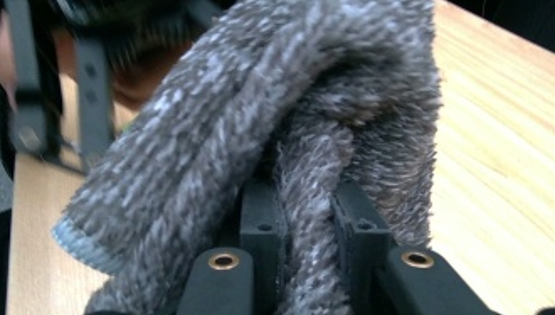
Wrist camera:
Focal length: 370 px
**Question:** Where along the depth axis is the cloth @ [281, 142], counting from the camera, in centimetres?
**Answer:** 8.6 centimetres

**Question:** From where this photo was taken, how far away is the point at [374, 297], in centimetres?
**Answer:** 7.1 centimetres

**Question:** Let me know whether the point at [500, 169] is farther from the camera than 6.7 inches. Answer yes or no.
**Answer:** yes

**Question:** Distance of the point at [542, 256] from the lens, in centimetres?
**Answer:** 24.0 centimetres

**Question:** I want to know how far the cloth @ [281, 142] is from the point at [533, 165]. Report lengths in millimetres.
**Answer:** 307 millimetres

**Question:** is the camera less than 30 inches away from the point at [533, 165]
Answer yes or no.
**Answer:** yes

